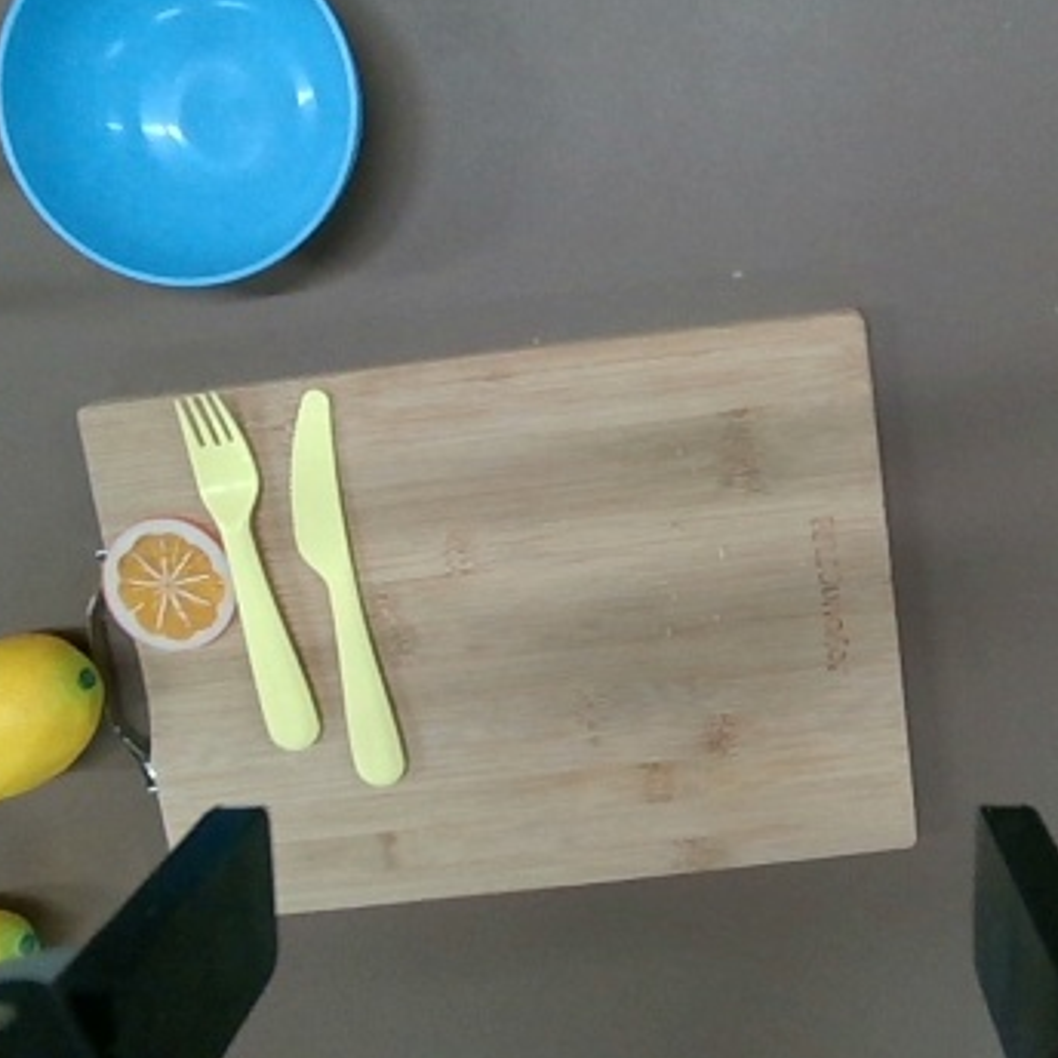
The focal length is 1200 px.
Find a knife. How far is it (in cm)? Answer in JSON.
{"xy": [312, 459], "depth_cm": 49.6}
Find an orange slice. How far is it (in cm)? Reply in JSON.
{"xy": [170, 592], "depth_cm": 50.3}
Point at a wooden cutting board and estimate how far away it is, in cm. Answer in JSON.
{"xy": [619, 539], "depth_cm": 50.2}
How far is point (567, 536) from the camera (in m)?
0.502
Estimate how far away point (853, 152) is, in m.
0.489
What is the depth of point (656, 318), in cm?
50.1
